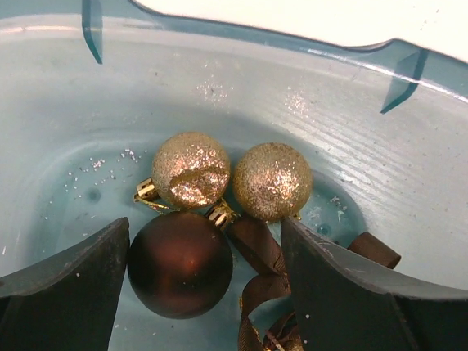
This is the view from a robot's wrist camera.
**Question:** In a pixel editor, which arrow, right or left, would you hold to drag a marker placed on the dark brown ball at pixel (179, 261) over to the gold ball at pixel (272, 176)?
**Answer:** right

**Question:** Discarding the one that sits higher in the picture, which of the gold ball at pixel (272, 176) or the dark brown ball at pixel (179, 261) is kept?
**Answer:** the dark brown ball

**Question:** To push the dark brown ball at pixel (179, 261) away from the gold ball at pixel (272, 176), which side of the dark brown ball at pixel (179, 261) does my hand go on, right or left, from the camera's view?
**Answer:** right

